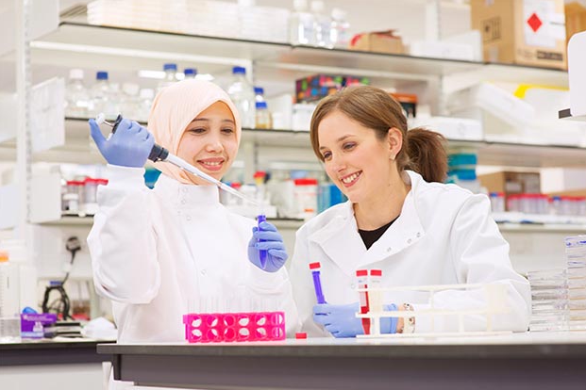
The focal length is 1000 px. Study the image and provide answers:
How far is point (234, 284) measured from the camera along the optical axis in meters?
2.64

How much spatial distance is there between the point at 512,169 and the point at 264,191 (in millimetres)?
2323

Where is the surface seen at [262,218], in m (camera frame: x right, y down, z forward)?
(-0.07, 0.06, 2.43)

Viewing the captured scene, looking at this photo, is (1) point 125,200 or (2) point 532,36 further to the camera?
(2) point 532,36

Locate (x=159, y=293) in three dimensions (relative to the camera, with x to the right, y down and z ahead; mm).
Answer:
(-341, 251, 2555)

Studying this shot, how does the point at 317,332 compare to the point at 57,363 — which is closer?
the point at 317,332

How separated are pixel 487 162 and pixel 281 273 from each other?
3.64 metres

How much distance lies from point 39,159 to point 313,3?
1503 millimetres

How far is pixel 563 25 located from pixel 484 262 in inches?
145

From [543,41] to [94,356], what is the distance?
3.23 m

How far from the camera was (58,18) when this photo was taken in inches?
164

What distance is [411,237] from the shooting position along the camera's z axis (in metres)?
2.64

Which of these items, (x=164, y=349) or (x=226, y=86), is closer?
(x=164, y=349)

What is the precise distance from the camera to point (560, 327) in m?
2.31

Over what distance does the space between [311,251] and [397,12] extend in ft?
15.7

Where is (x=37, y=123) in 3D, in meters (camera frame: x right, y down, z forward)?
(-1.10, -0.31, 4.31)

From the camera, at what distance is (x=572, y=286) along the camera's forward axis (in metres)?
2.28

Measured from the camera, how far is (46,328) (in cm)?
380

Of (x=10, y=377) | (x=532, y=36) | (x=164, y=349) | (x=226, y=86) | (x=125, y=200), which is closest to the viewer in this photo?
(x=164, y=349)

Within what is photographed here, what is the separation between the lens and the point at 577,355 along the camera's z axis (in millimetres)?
1368

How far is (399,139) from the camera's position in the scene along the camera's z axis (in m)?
2.79

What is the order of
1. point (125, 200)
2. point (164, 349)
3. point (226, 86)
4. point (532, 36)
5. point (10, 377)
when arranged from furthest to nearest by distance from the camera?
point (532, 36), point (226, 86), point (10, 377), point (125, 200), point (164, 349)

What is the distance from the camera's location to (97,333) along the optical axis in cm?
386
